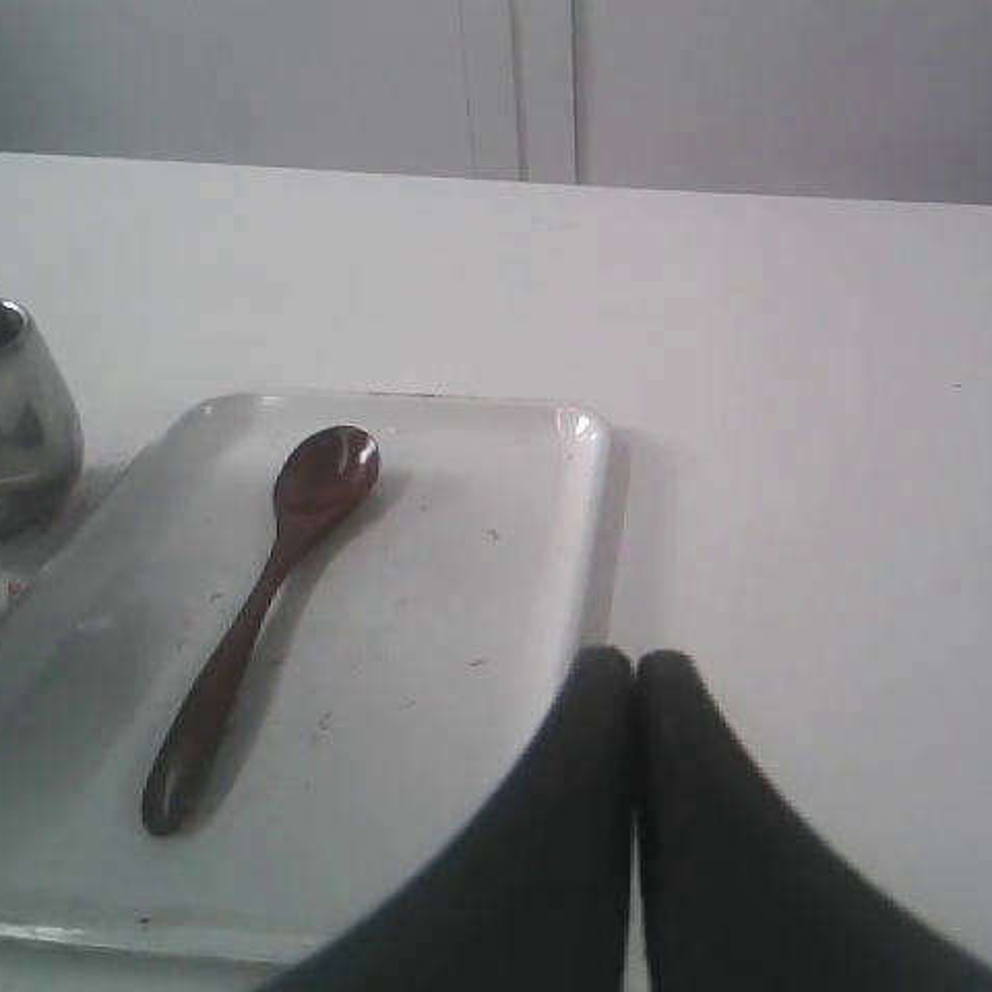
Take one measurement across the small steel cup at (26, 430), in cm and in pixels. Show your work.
Actual size ≈ 8.7 cm
Endpoints: (26, 313), (26, 530)
Apparent size = 530 - 313 = 217 px
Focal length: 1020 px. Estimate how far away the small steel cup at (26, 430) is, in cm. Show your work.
Distance = focal length * actual size / apparent size = 1020 * 8.7 / 217 = 40.9 cm
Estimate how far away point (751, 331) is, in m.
0.562
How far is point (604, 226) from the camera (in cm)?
69.1
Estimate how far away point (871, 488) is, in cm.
43.9
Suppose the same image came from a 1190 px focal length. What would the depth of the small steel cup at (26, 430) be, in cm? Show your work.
Distance = focal length * actual size / apparent size = 1190 * 8.7 / 217 = 47.7 cm
